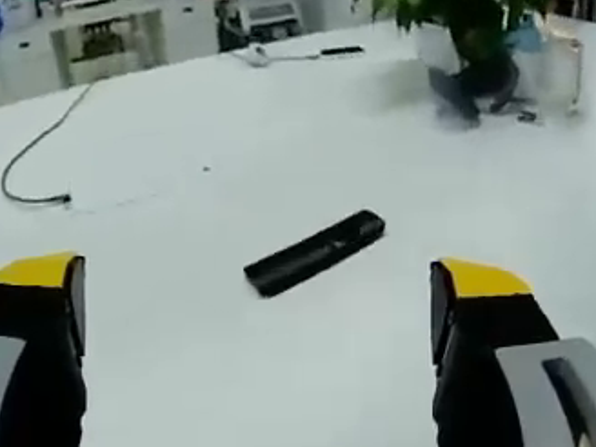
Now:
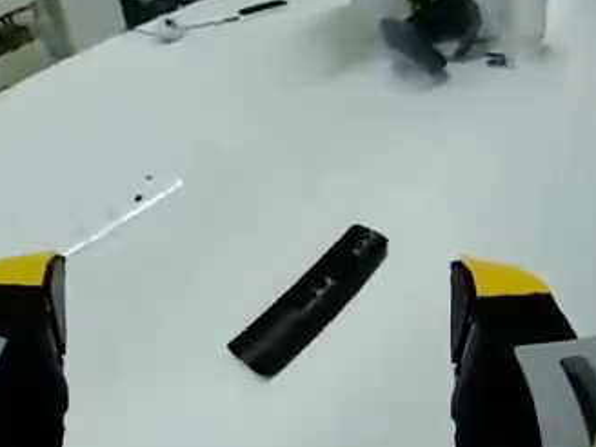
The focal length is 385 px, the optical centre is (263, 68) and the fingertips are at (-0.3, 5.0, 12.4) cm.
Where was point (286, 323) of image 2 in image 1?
[293, 266]
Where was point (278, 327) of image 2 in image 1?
[286, 267]
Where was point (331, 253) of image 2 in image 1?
[340, 225]
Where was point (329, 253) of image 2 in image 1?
[338, 225]
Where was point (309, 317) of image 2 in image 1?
[313, 264]
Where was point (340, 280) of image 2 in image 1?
[342, 244]
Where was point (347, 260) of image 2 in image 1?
[353, 233]
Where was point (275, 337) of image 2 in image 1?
[282, 273]
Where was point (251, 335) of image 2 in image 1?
[263, 266]
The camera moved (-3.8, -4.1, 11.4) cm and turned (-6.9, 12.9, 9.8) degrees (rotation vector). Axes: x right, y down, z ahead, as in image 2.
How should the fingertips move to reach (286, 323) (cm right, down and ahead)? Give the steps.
Match in image 1: (293, 266)
Lens distortion: too large to triangulate
Depth by eye ~ 23.0 cm
Right of the camera ~ 1.6 cm
Down from the camera ~ 18.1 cm
Offset = (right, down, depth) - fingertips = (1.6, 18.1, 23.0) - (-0.3, 5.0, 12.4) = (1.9, 13.1, 10.6) cm
Between the fingers? no
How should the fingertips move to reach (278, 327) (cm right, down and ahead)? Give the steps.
Match in image 1: (286, 267)
Lens distortion: too large to triangulate
Depth by eye ~ 22.8 cm
Right of the camera ~ 1.1 cm
Down from the camera ~ 18.4 cm
Offset = (right, down, depth) - fingertips = (1.1, 18.4, 22.8) - (-0.3, 5.0, 12.4) = (1.4, 13.4, 10.4) cm
Between the fingers? no
